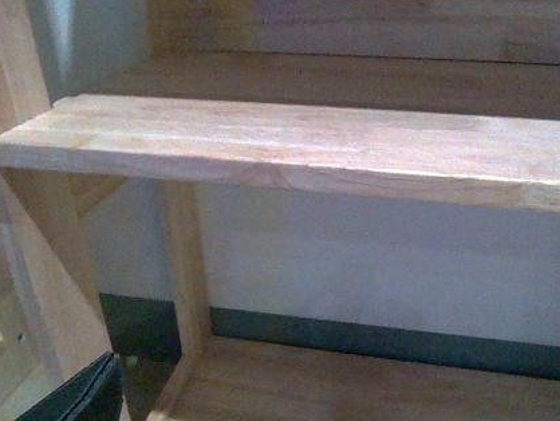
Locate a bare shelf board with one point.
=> <385, 149>
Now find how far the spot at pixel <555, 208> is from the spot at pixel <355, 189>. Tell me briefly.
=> ~9.9 centimetres
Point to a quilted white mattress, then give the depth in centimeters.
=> This photo doesn't show any quilted white mattress.
